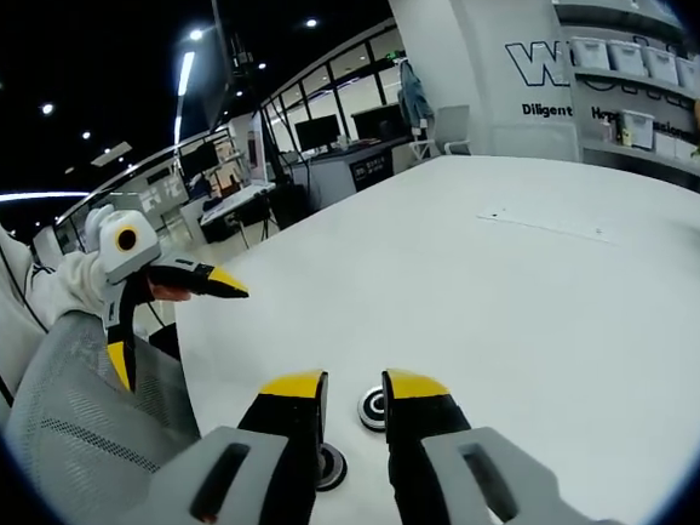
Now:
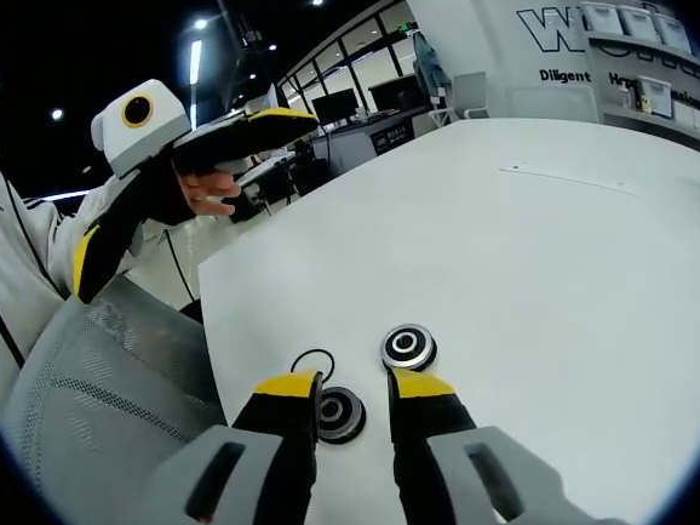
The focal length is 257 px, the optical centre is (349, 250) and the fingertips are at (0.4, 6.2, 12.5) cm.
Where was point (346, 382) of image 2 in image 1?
[329, 435]
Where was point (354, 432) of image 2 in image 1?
[337, 481]
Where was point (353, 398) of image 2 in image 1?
[335, 453]
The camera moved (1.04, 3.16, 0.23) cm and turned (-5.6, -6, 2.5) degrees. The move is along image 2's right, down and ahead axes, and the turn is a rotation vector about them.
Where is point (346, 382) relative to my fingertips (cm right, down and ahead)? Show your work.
In image 1: (329, 435)
Lens distortion: too large to triangulate
Depth by eye ~ 18.9 cm
Right of the camera ~ -0.2 cm
Down from the camera ~ 10.7 cm
From the fingertips = (right, down, depth) - fingertips = (-0.2, 10.7, 18.9) - (0.4, 6.2, 12.5) = (-0.6, 4.5, 6.4) cm
Between the fingers? no
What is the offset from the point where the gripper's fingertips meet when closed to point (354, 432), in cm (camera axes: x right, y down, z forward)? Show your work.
In image 1: (337, 481)
Lens distortion: too large to triangulate
Depth by eye ~ 14.4 cm
Right of the camera ~ 0.4 cm
Down from the camera ~ 12.5 cm
From the fingertips = (right, down, depth) - fingertips = (0.4, 12.5, 14.4) - (0.4, 6.2, 12.5) = (0.0, 6.3, 1.9) cm
Between the fingers? no
